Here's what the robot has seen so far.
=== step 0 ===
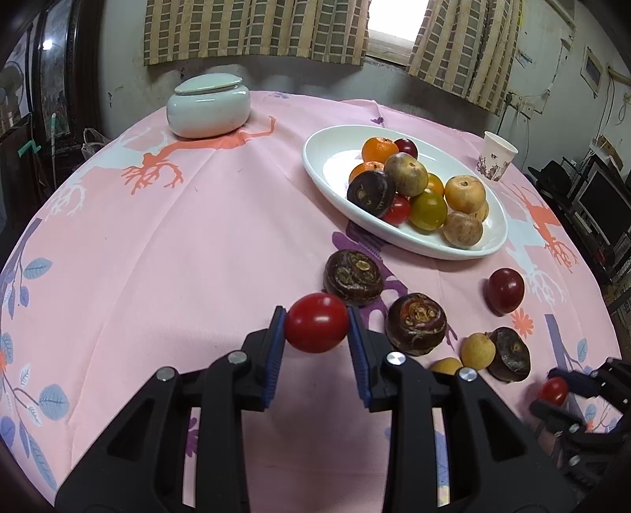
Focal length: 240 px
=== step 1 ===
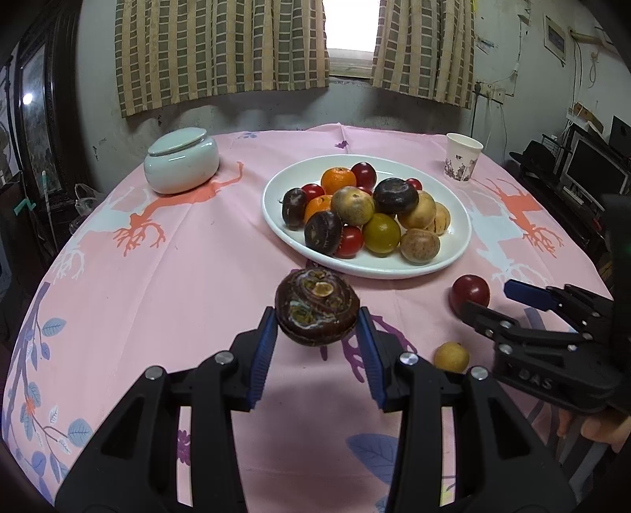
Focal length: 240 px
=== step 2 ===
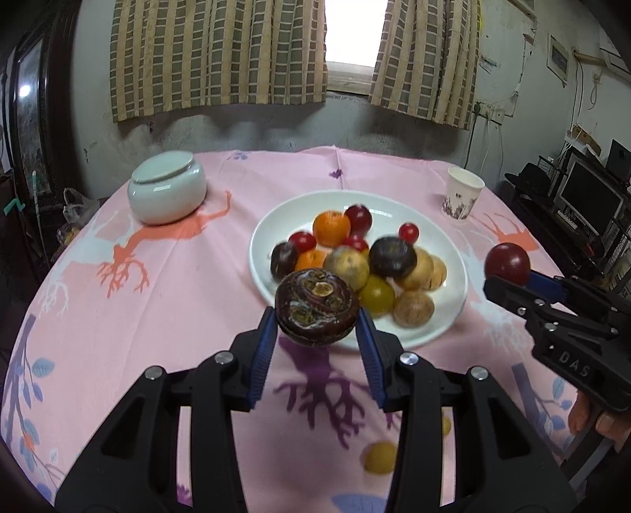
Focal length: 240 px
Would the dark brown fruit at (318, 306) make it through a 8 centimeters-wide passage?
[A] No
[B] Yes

[B] Yes

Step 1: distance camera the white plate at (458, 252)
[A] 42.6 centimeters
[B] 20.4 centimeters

[B] 20.4 centimeters

